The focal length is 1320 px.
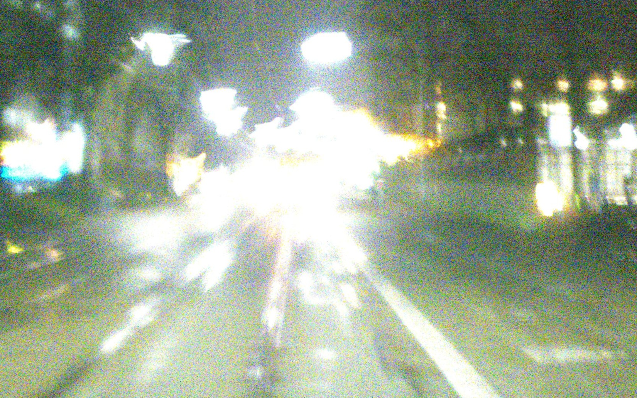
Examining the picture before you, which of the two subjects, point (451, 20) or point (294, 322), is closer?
point (294, 322)

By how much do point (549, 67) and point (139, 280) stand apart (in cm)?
2225

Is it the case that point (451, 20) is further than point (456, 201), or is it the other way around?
point (456, 201)

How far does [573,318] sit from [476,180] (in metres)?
34.6

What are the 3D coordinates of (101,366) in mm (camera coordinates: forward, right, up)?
(10805, -1771, -1363)

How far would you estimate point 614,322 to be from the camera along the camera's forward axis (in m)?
14.8

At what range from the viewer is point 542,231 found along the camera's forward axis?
35028 millimetres

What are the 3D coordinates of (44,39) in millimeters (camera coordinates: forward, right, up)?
(51514, -10704, 6184)

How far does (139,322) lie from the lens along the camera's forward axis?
47.4ft

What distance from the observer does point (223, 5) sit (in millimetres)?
58787

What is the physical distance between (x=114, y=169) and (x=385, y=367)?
57.3 metres

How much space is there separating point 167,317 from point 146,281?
4.70m

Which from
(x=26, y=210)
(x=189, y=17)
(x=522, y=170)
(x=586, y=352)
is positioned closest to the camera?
(x=586, y=352)

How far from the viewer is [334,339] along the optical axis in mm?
12888

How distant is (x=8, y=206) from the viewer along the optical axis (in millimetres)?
43614

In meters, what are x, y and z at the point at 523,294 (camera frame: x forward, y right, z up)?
(17.97, 2.79, -1.29)

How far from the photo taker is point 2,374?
10.5 meters

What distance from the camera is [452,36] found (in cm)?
4883

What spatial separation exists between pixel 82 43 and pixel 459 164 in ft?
56.7

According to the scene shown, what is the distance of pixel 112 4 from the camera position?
1806 inches

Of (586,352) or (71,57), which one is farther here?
(71,57)

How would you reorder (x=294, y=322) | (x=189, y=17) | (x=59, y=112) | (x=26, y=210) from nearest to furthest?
1. (x=294, y=322)
2. (x=26, y=210)
3. (x=59, y=112)
4. (x=189, y=17)

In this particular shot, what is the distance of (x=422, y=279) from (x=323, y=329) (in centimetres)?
725
